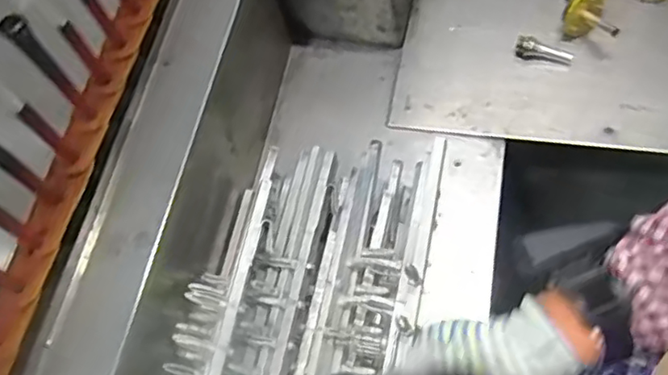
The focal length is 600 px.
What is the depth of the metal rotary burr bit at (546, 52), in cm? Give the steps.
Edges: (513, 47), (573, 55)
Actual size ~ 9.0 cm
Size in the image = sqrt((573 - 513)**2 + (55 - 47)**2) = 61 px
Distance = focal length * actual size / size in the image = 600 * 9.0 / 61 = 88.5 cm
